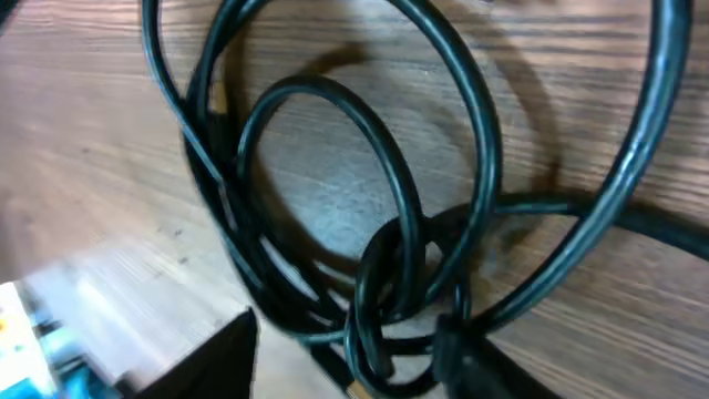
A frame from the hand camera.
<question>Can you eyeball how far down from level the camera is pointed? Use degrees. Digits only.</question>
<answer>50</answer>
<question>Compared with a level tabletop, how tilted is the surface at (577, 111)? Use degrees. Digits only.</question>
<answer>0</answer>
